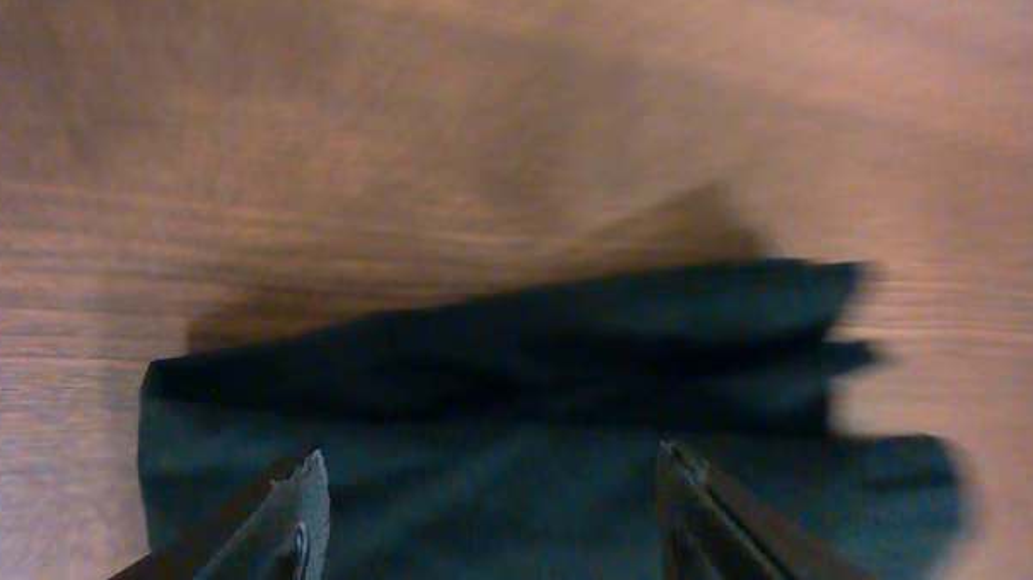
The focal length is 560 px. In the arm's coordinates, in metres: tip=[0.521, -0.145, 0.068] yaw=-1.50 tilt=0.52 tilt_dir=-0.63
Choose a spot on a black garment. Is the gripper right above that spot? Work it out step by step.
Black garment: pixel (487, 408)
Going straight down, the gripper lands at: (405, 370)
Error right in the picture ≈ 0.026 m
Error up in the picture ≈ -0.014 m
Picture right, in the arm's axes = (cos(yaw), sin(yaw)) = (cos(-1.50), sin(-1.50)) = (0.071, -0.997)
Picture up, in the arm's axes = (-sin(yaw), cos(yaw)) = (0.997, 0.071)
Move = error right × picture right + error up × picture up = 0.026 × (0.071, -0.997) + (-0.014) × (0.997, 0.071) = (-0.012, -0.027) m
New position = tip + move = (0.521, -0.145) + (-0.012, -0.027) = (0.509, -0.172) m
Distance to move = √((-0.012)² + (-0.027)²) = 0.030 m
Lined up (within 0.02 m)? 0.030 ≥ 0.02, so no
